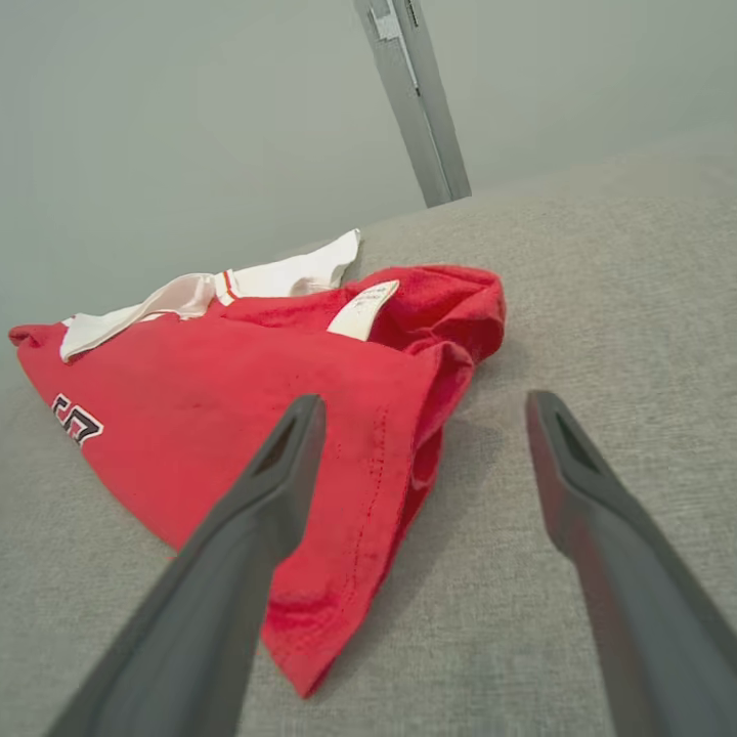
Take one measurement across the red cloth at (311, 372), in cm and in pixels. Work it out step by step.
True size ≈ 17.3 cm
Edge pixels: (147, 525), (425, 267)
Size in the image = √((425 - 147)² + (525 - 267)²) = 379 px
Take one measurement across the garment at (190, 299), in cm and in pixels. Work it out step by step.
True size ≈ 23.1 cm
Edge pixels: (66, 333), (356, 255)
Size in the image = √((356 - 66)² + (333 - 255)²) = 300 px
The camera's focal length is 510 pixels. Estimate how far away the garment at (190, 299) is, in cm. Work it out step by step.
Distance from the camera = focal length · true size / size in the image = 510 · 23.1 / 300 = 39.3 cm
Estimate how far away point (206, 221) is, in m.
0.804
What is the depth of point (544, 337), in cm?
23.8
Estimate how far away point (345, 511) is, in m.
0.177
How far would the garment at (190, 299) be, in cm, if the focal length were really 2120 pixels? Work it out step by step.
Distance from the camera = focal length · true size / size in the image = 2120 · 23.1 / 300 = 163.2 cm
